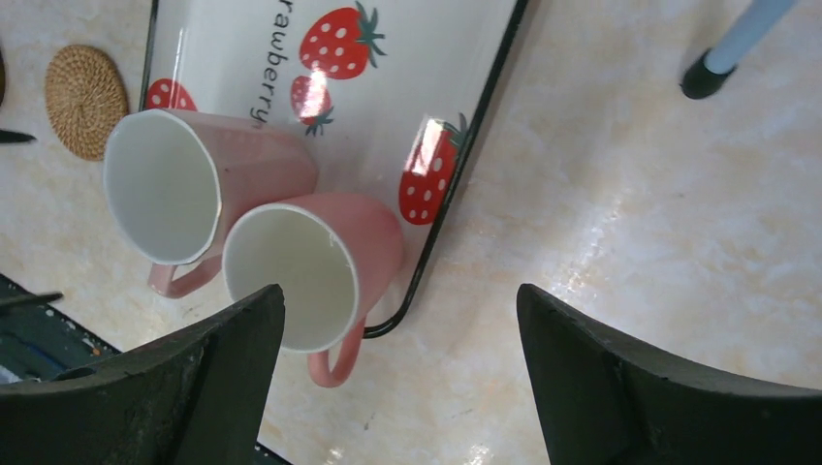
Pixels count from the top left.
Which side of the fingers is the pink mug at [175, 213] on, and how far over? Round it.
The TCP must translate sideways to align with the pink mug at [175, 213], by 0.13 meters left.
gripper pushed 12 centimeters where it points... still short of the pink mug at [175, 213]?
nope
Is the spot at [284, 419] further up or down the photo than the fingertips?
The spot at [284, 419] is further down in the photo.
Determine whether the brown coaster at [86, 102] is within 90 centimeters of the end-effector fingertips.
yep
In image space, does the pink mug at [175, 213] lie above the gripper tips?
Yep.
